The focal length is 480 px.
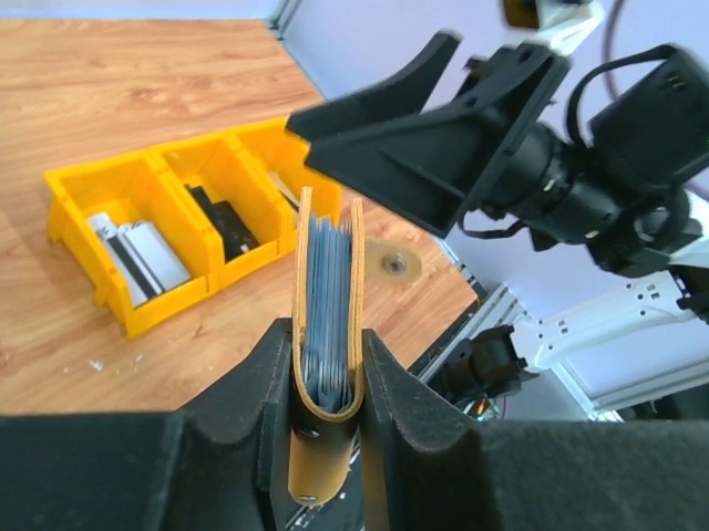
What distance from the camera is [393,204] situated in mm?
243

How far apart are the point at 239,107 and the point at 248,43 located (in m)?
0.192

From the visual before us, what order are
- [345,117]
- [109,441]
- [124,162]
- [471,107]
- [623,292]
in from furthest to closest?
1. [623,292]
2. [124,162]
3. [345,117]
4. [471,107]
5. [109,441]

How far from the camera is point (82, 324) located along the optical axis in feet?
1.570

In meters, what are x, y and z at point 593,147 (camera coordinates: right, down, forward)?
(0.140, -0.069, 0.286)

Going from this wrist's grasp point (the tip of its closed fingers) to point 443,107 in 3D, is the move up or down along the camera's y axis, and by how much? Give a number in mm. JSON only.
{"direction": "up", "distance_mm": 95}

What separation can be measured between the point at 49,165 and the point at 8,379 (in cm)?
26.0

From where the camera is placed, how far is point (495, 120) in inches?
8.86

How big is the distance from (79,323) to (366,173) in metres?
0.392

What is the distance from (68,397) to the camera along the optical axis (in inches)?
17.28

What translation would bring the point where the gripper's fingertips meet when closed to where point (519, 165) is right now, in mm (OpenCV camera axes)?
(97, -75, 117)

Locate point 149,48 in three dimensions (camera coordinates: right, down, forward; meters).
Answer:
(-0.324, -0.343, 0.737)

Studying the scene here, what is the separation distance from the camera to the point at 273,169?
0.746 metres

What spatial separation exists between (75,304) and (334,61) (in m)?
0.743

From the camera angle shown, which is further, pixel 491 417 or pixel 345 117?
pixel 491 417

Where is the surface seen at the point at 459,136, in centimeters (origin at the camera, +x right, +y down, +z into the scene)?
(5.0, -6.2, 23.3)

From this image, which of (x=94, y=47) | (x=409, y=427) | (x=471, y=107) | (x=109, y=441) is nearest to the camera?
(x=109, y=441)

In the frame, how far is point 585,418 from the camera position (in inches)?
36.14

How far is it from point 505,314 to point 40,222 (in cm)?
77.6

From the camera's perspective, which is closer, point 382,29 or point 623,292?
point 623,292

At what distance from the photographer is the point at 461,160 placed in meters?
0.239

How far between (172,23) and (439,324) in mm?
684

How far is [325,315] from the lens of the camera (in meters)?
0.127

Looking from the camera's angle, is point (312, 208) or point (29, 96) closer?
point (29, 96)

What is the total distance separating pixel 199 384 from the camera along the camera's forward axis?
0.520m

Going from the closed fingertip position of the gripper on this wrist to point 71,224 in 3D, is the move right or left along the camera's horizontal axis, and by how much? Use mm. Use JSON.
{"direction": "left", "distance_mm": 272}

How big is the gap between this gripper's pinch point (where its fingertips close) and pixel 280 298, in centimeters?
50.3
